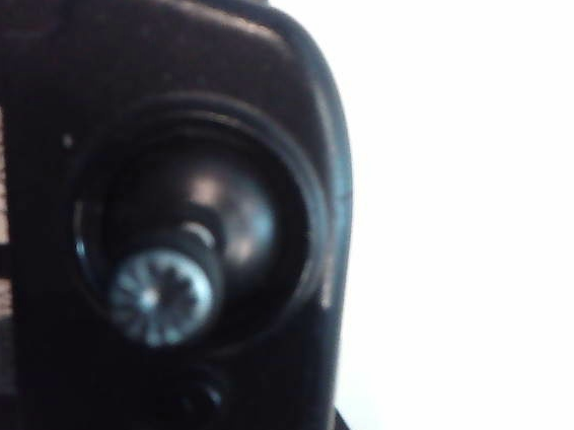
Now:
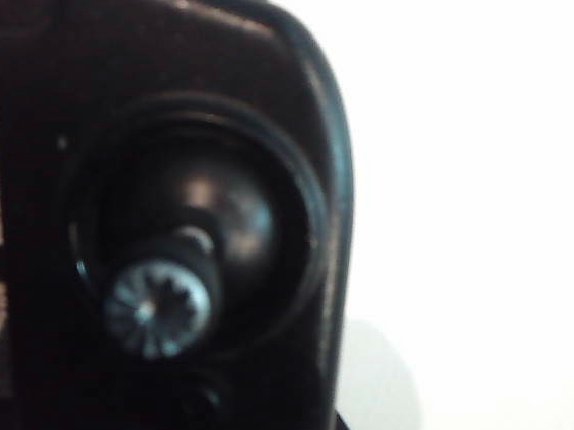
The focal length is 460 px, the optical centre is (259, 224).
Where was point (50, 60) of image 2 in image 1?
moved
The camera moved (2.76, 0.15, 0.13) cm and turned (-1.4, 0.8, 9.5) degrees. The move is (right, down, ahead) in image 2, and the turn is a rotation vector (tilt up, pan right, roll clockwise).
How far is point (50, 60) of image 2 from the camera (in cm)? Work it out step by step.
In image 1: it moved, so can't triangulate
Depth ≈ 6.3 cm
